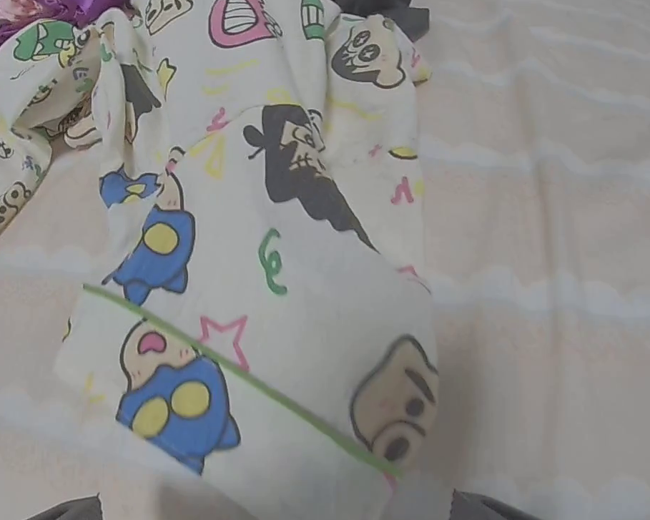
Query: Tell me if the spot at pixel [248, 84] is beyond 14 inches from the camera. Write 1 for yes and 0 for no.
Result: 0
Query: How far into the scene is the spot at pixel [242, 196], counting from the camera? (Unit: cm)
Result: Somewhere near 13.6 centimeters.
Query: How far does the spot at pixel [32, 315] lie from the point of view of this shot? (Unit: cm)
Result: Looks like 14.5 centimeters.
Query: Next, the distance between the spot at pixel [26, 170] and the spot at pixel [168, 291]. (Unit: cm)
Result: About 16.1 centimeters, straight-line.
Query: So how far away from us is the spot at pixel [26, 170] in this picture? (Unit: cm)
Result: About 19.0 centimeters from the camera.
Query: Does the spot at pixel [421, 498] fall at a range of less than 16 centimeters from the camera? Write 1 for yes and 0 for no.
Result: 1
